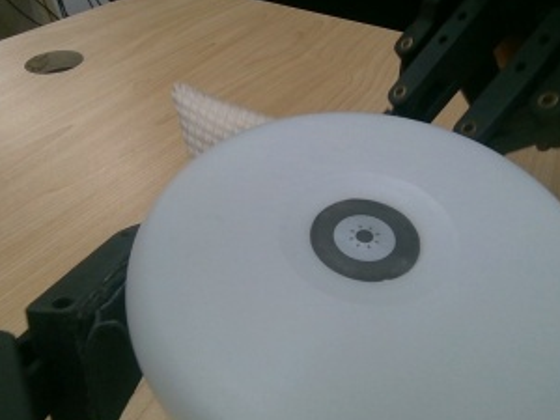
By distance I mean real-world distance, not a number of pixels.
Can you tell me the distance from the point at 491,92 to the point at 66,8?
1.779 meters

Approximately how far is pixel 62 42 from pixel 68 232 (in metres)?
0.278

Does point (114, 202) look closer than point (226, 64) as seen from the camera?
Yes

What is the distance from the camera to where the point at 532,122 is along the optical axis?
0.120m

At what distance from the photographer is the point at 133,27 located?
45.1cm

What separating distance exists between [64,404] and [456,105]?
1.116ft

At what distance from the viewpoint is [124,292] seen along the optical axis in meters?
0.074

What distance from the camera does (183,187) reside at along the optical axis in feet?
0.254

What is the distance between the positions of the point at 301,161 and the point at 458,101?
30.4 centimetres

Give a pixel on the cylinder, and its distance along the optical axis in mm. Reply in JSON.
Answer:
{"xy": [366, 271], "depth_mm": 61}

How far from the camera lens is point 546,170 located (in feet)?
0.885

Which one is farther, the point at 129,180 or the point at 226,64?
the point at 226,64

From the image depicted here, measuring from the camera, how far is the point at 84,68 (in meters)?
0.382

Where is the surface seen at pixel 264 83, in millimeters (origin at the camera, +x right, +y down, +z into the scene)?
(-13, -112, 360)

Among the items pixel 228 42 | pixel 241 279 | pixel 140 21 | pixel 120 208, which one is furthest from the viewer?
pixel 140 21

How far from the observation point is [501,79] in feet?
0.399

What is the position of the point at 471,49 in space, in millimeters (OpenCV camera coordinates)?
(70, -59, 145)

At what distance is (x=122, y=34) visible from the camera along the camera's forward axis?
1.426ft
